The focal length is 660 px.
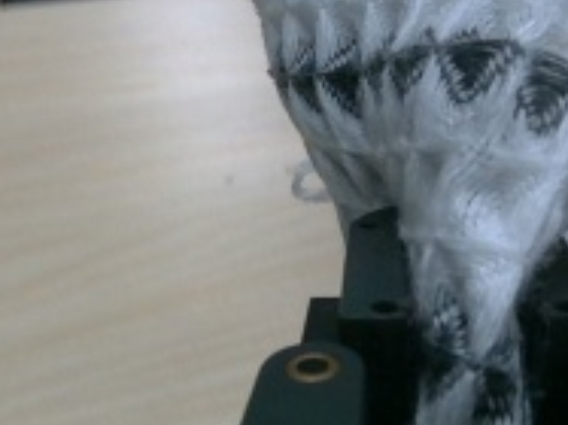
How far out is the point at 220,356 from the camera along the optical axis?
0.898 feet

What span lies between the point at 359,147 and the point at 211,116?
30.1cm

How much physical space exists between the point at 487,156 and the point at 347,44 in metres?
0.024

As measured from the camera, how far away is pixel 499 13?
84 millimetres

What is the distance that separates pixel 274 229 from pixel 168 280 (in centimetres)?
5.4

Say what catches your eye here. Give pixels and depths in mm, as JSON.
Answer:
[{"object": "cloth", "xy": [451, 110], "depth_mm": 82}]

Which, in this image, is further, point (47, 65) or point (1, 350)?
point (47, 65)

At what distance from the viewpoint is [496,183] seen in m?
0.080

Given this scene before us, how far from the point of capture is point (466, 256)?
0.078m

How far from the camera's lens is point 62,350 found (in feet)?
0.923

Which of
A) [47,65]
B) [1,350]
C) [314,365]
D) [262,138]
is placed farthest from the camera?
[47,65]

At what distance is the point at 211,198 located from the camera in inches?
13.24

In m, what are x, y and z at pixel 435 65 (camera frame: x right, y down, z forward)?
(0.020, -0.019, 0.083)

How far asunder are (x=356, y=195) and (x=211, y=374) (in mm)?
187

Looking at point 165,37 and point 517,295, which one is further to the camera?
point 165,37

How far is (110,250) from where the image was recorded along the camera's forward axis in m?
0.317

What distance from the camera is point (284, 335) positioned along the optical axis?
27.8 centimetres

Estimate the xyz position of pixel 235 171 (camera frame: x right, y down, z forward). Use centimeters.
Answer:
(-2.4, -2.1, 34.9)
